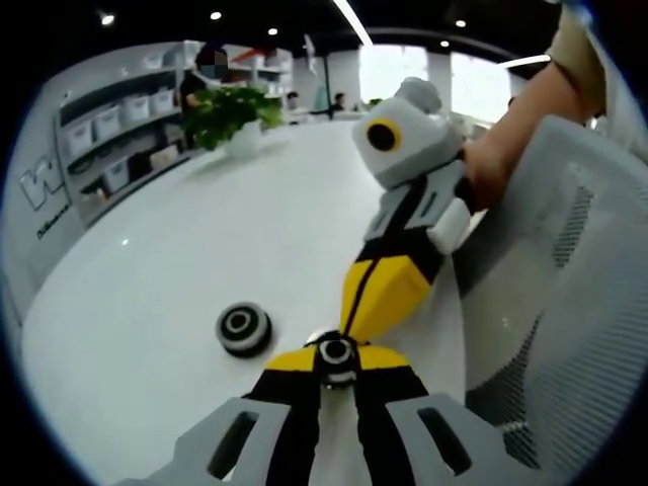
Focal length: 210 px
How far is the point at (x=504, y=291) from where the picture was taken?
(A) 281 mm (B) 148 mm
B
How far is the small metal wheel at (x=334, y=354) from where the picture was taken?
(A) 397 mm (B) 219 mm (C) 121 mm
C
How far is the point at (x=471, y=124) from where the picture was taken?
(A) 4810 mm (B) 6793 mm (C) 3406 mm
C
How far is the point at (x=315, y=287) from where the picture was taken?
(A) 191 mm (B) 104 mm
A
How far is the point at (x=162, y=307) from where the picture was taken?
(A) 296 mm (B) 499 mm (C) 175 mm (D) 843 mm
C
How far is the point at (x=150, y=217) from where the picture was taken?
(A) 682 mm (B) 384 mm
B
